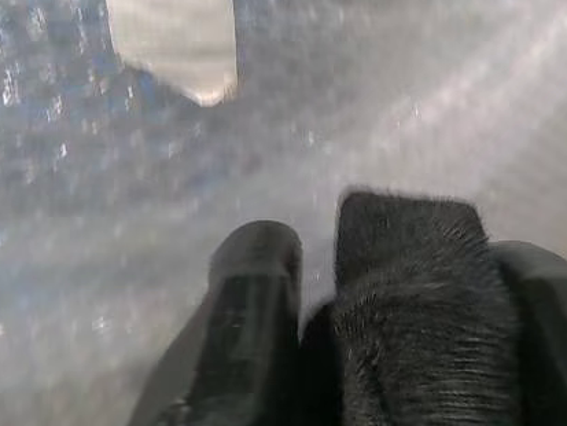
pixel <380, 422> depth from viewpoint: 64 millimetres
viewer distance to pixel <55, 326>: 164 millimetres
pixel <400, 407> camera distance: 64 millimetres
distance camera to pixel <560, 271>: 76 millimetres
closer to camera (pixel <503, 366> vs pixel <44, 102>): pixel <503, 366>
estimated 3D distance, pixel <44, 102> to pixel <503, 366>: 124 millimetres
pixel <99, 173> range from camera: 154 millimetres
